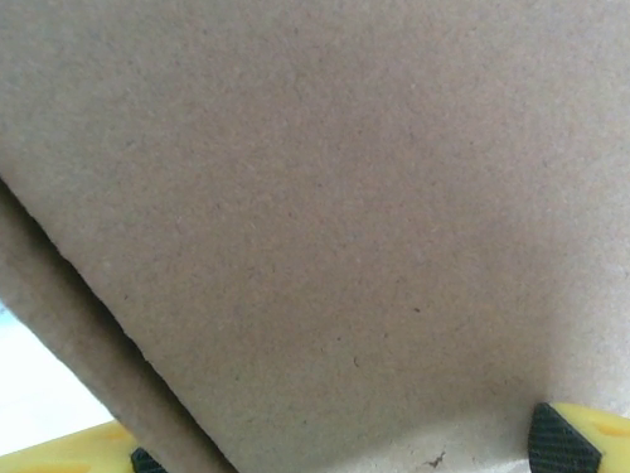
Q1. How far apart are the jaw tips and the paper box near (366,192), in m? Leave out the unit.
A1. 0.050

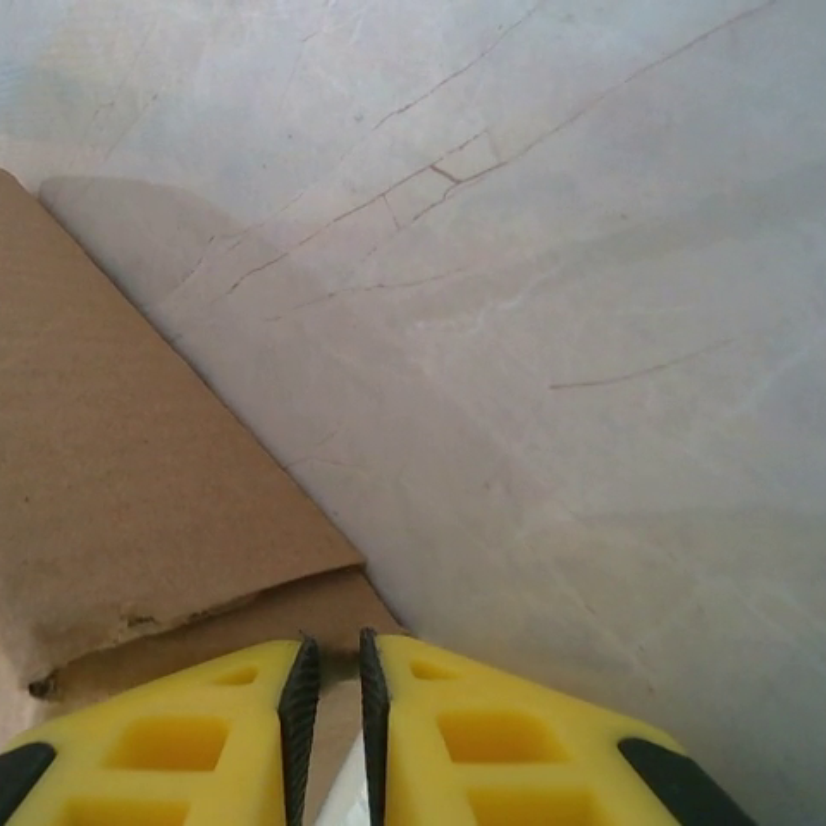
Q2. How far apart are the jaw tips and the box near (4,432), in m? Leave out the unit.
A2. 0.060

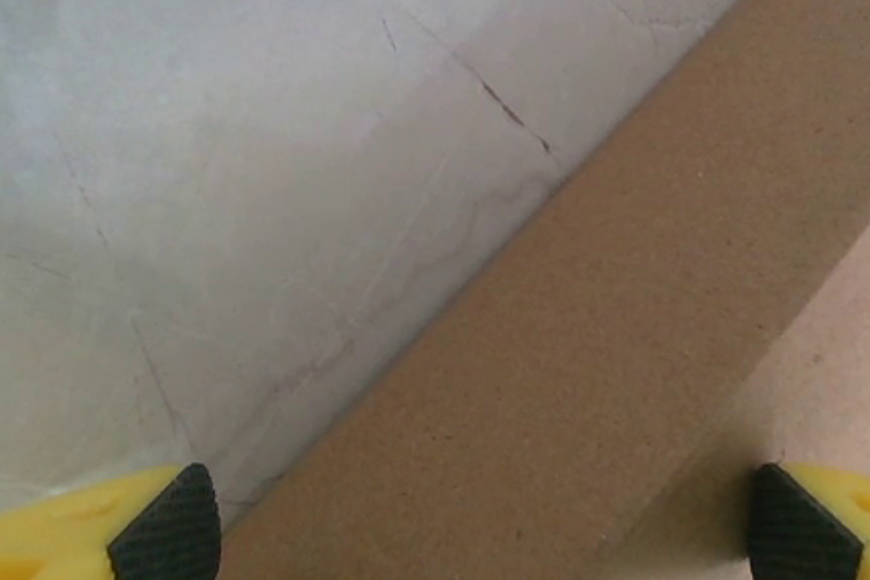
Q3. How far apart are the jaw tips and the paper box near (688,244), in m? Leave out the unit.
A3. 0.041

